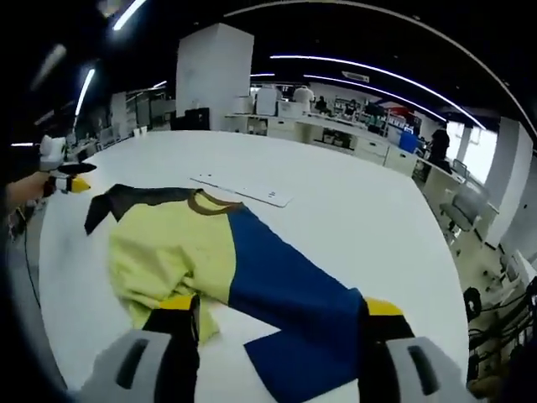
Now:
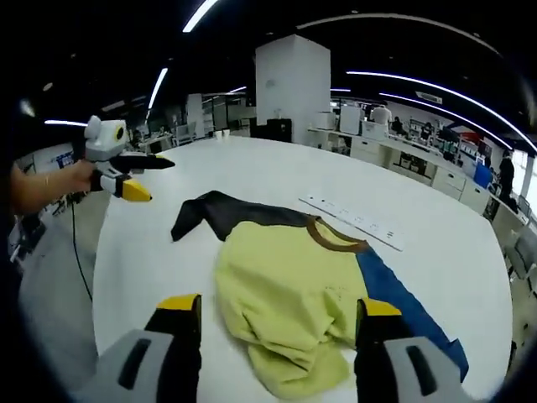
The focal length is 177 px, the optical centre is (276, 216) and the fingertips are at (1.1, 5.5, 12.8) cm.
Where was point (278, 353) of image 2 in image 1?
[142, 303]
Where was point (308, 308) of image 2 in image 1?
[161, 261]
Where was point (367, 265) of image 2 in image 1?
[238, 223]
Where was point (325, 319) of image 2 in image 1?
[178, 271]
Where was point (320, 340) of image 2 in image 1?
[174, 290]
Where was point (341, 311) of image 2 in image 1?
[194, 264]
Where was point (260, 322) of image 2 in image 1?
[129, 278]
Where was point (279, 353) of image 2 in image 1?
[143, 303]
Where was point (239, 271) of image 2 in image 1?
[122, 242]
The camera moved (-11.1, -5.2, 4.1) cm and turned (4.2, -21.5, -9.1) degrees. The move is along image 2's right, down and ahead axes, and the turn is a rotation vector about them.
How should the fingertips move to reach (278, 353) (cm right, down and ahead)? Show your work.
Match in image 1: (142, 303)
Lens distortion: too large to triangulate
Depth by eye ≈ 14.2 cm
Right of the camera ≈ 0.3 cm
Down from the camera ≈ 14.0 cm
Offset = (right, down, depth) − fingertips = (0.3, 14.0, 14.2) − (1.1, 5.5, 12.8) = (-0.8, 8.5, 1.4) cm
Would closing now pinch that exact spot? no
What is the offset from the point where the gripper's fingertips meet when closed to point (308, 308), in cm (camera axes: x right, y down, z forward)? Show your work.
Match in image 1: (161, 261)
Lens distortion: too large to triangulate
Depth by eye ≈ 17.6 cm
Right of the camera ≈ 3.6 cm
Down from the camera ≈ 10.2 cm
Offset = (right, down, depth) − fingertips = (3.6, 10.2, 17.6) − (1.1, 5.5, 12.8) = (2.5, 4.7, 4.8) cm
Would closing now pinch that exact spot? no
